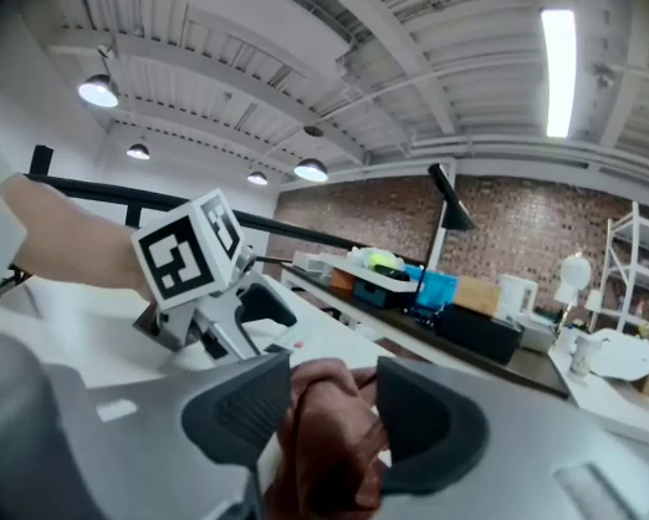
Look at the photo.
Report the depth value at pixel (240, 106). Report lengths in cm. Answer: Around 272 centimeters.
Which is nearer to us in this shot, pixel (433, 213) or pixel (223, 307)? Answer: Pixel (223, 307).
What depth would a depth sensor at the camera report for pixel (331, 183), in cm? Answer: Around 438 centimeters.
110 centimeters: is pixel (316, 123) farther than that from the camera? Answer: Yes.
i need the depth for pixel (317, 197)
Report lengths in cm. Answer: Around 473 centimeters.
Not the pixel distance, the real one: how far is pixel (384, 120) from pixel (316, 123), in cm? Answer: Around 100 centimeters.
